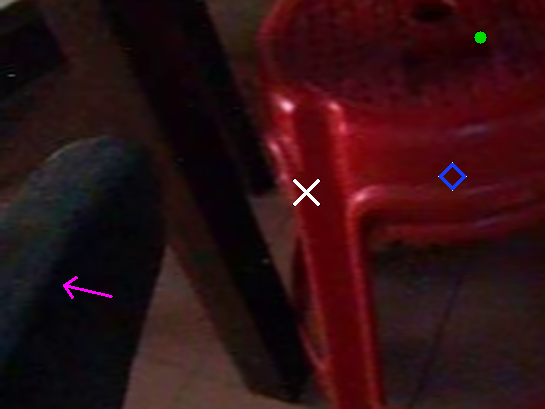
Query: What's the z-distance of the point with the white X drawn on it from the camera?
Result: 59.3 cm
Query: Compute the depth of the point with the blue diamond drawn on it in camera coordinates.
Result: 52.7 cm
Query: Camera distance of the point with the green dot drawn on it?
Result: 56.1 cm
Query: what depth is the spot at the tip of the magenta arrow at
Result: 7.5 cm
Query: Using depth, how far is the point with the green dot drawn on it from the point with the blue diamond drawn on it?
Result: 11.7 cm
